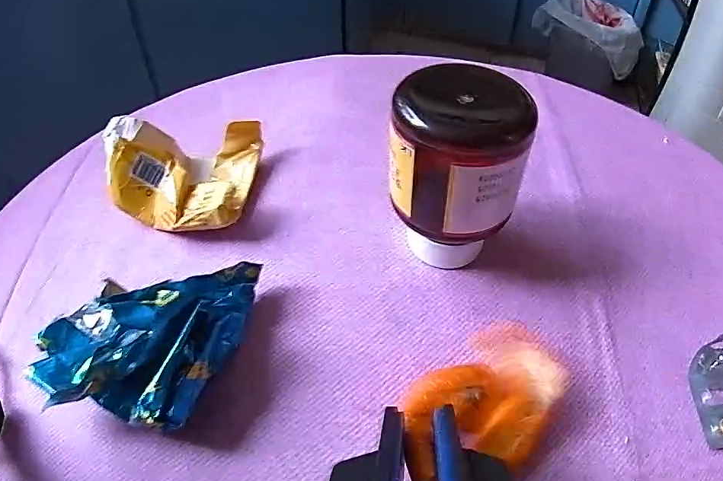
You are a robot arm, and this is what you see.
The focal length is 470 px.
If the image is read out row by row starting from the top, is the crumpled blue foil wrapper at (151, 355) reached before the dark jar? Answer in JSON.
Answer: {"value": "no"}
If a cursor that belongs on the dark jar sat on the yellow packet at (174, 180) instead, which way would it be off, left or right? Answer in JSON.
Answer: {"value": "left"}
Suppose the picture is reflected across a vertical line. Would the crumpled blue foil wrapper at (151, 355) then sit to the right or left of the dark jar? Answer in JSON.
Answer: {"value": "right"}
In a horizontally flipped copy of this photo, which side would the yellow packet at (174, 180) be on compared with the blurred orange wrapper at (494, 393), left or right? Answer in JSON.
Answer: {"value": "right"}
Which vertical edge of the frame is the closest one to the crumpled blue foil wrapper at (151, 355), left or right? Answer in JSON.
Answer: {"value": "left"}
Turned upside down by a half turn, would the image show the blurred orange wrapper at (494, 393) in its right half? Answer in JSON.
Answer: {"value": "no"}
